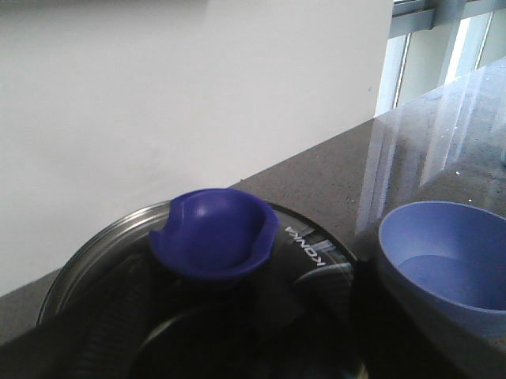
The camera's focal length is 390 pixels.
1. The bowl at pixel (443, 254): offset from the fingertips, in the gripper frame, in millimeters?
207 right / 156 down / 263 forward
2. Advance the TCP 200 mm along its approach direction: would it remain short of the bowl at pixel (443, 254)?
Yes.
